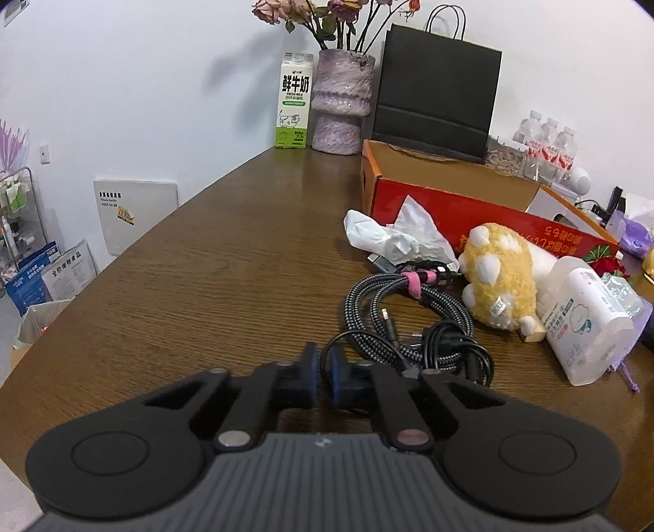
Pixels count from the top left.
**Question:** Now determine: the point at x=355, y=340 or the point at x=429, y=33, which is farther from the camera?
**Answer:** The point at x=429, y=33

**Question:** When you look at this picture and think about how far things are from the camera, which would you say is nearer, the point at x=406, y=82 or the point at x=424, y=316?
**Answer:** The point at x=424, y=316

**Question:** Which of the point at x=311, y=170 and the point at x=309, y=239 is at the greater distance from the camera?
**Answer:** The point at x=311, y=170

